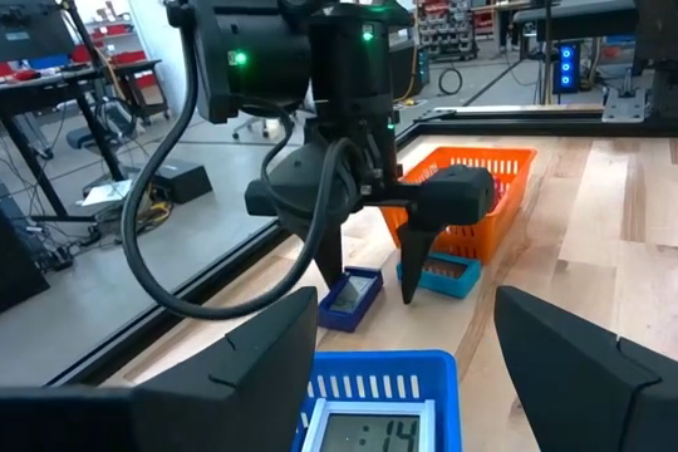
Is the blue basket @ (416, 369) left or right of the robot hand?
Right, that's it.
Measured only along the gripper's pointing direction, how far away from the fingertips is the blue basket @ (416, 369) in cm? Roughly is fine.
The blue basket @ (416, 369): 7 centimetres.
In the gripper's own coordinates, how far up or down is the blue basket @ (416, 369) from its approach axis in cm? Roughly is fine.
Approximately 8 centimetres down.
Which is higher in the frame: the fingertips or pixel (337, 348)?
In the frame, the fingertips appear higher than pixel (337, 348).
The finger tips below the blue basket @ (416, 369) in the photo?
No.
